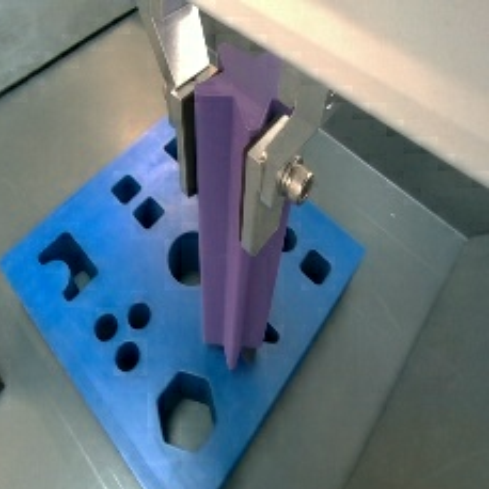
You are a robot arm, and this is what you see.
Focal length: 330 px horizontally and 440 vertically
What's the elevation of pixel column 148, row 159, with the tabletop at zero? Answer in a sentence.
Relative to the tabletop, the height of pixel column 148, row 159 is 5.0 cm.
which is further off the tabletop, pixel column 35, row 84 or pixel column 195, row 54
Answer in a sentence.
Of pixel column 35, row 84 and pixel column 195, row 54, pixel column 195, row 54 is higher.
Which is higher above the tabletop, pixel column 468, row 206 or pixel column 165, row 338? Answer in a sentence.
Of pixel column 468, row 206 and pixel column 165, row 338, pixel column 165, row 338 is higher.
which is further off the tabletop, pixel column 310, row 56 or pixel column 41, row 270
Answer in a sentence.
Of pixel column 310, row 56 and pixel column 41, row 270, pixel column 310, row 56 is higher.
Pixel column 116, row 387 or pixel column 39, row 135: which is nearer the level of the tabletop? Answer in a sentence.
Of pixel column 116, row 387 and pixel column 39, row 135, pixel column 39, row 135 is lower.
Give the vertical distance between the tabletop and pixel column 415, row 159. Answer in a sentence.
Pixel column 415, row 159 is 3.3 cm above the tabletop.
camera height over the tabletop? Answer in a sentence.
The lens's height over the tabletop is 28.7 cm.
